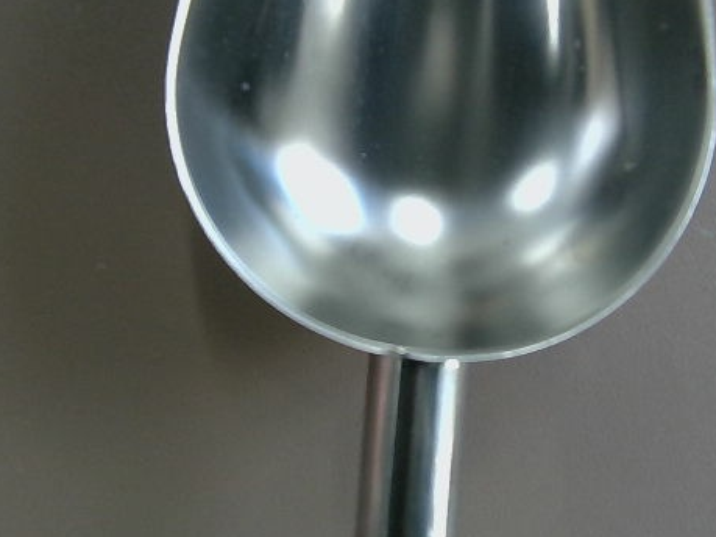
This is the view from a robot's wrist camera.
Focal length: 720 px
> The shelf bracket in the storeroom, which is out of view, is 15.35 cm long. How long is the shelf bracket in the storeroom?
The shelf bracket in the storeroom is 15.35 cm long.
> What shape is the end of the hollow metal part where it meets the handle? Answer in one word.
Rounded
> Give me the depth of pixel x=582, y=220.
5.0 in.
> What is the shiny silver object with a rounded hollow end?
A metal scoop
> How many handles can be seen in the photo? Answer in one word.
One
